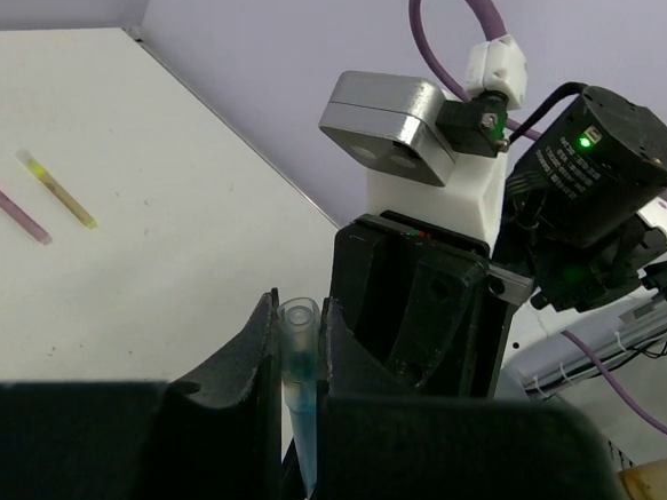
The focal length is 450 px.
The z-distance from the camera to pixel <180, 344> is 48 centimeters.
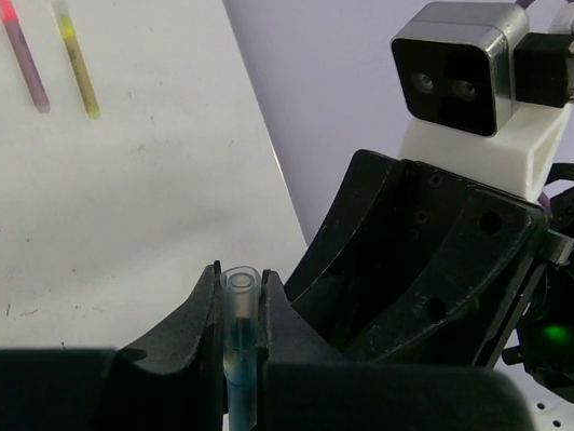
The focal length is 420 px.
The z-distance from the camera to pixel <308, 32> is 73 centimeters.
